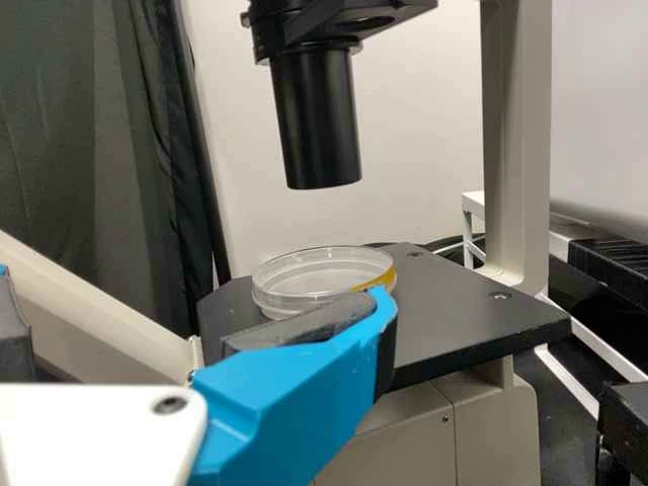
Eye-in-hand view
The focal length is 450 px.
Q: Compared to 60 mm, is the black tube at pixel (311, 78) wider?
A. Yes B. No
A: B.
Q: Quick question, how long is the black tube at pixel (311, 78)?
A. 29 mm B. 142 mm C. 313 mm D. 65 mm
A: D.
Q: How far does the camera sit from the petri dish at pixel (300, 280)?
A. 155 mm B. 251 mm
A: B.
